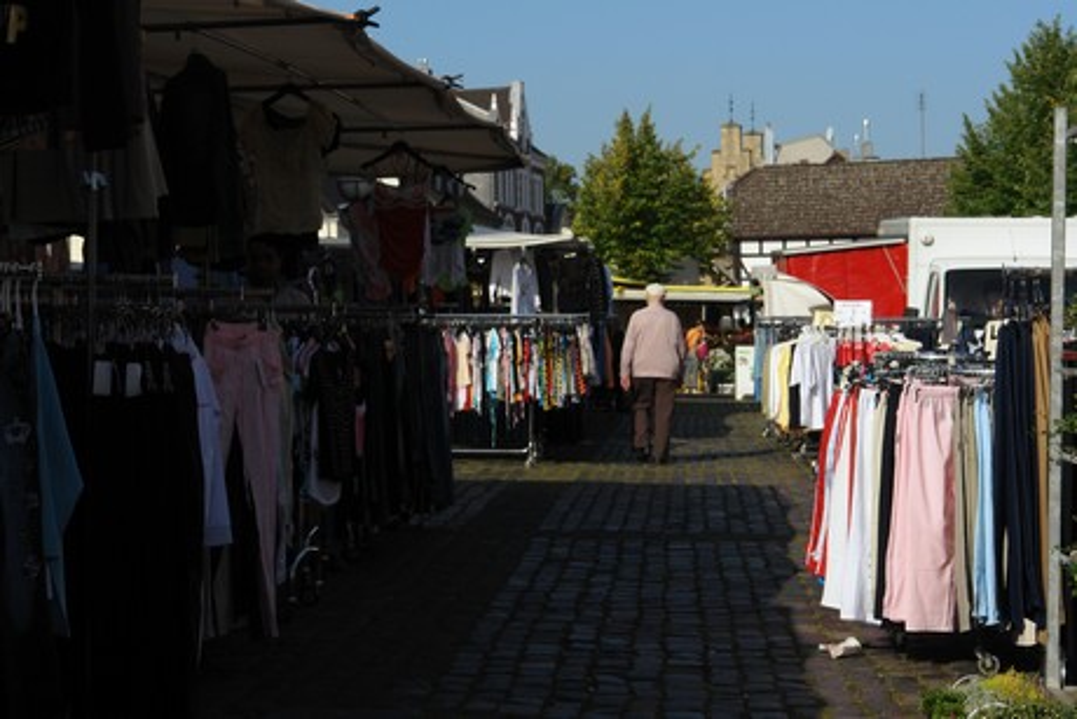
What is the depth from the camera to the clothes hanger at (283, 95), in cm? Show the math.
Opposite edges: (262, 101), (310, 103)
Real span across the line of sight ≈ 29.1 cm
Apparent span = √((310 − 262)² + (103 − 101)²) = 48 px
Focal length ≈ 1840 px
Depth = focal length × real span / apparent span = 1840 × 29.1 / 48 = 1115.5 cm
